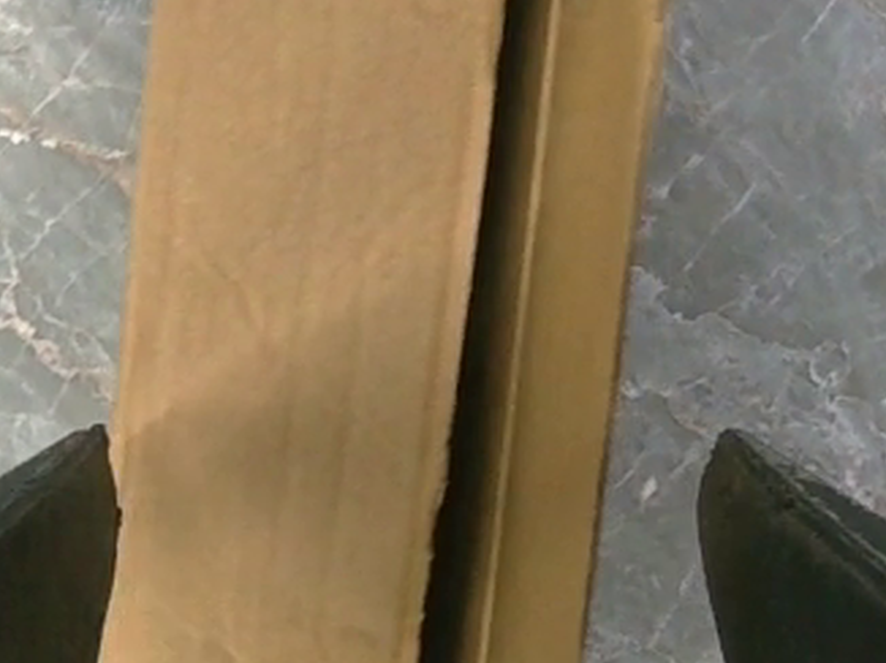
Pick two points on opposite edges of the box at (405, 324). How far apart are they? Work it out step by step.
True size: about 6.9 cm
Endpoints: (128, 296), (617, 346)
Size in pixels = sqrt((617 - 128)^2 + (346 - 296)^2) = 492 px
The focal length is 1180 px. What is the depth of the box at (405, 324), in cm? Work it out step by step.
Distance = focal length * true size / size in pixels = 1180 * 6.9 / 492 = 16.5 cm
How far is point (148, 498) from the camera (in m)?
0.168
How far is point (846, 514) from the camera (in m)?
0.112
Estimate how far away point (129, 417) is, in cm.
16.7
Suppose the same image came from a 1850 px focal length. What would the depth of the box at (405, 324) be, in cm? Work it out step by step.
Distance = focal length * true size / size in pixels = 1850 * 6.9 / 492 = 25.9 cm
